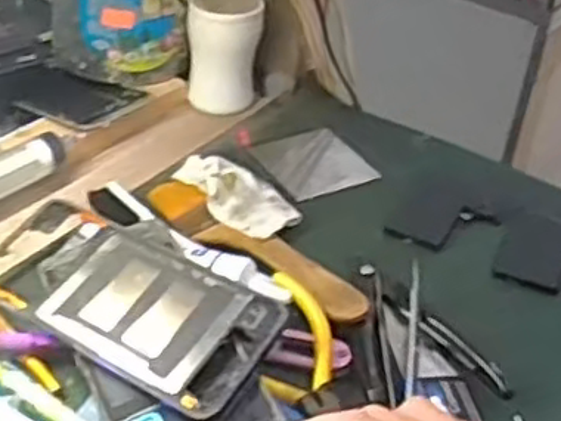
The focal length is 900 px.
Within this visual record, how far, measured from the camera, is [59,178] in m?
0.562

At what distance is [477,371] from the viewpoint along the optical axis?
1.551 feet

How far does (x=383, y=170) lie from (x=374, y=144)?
3.3cm

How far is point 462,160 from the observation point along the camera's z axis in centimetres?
62.9

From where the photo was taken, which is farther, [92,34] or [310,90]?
[310,90]

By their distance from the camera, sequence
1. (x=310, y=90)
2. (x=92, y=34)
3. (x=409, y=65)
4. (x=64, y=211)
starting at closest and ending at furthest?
(x=64, y=211) → (x=92, y=34) → (x=310, y=90) → (x=409, y=65)

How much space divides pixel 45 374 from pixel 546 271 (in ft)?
0.953

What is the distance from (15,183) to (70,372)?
0.143 m

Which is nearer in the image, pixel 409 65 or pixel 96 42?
pixel 96 42

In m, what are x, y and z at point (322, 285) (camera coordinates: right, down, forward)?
(0.022, 0.040, 0.499)

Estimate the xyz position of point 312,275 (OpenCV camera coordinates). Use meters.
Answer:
(0.017, 0.035, 0.505)

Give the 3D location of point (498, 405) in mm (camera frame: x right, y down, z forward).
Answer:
(105, 94, 460)

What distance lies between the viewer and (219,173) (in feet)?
1.880

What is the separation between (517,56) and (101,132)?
0.788 m

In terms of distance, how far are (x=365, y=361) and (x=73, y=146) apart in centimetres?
23.8

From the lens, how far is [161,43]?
0.641 metres

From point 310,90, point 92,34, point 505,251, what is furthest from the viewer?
point 310,90

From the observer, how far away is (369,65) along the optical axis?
1384 millimetres

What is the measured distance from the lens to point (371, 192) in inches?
23.47

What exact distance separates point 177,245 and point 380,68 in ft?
3.100

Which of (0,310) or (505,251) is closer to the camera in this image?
(0,310)

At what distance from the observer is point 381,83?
4.543 feet

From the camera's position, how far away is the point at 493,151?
132.3cm
